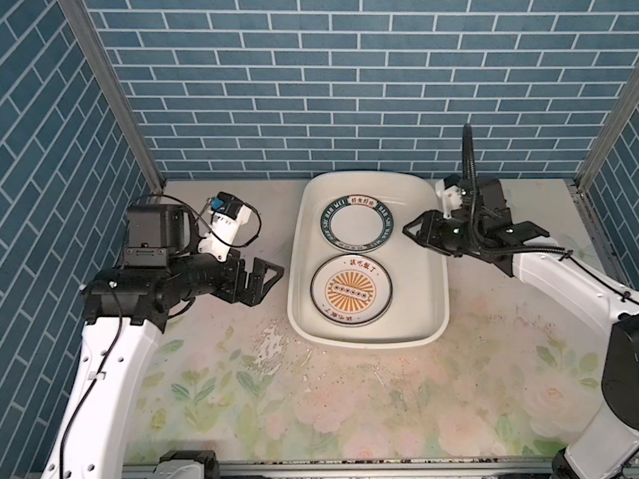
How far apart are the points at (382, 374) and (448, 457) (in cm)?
18.7
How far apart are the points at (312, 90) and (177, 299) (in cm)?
66.7
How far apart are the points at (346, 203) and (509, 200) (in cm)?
44.4
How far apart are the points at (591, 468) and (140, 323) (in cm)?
61.8
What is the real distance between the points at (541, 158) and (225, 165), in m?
0.867
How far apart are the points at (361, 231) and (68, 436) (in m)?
0.766
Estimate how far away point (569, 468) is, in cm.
65.6
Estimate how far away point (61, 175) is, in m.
0.866
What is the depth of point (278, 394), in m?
0.868
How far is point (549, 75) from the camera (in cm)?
103.0
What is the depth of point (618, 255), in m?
1.137
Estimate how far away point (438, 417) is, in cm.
84.1
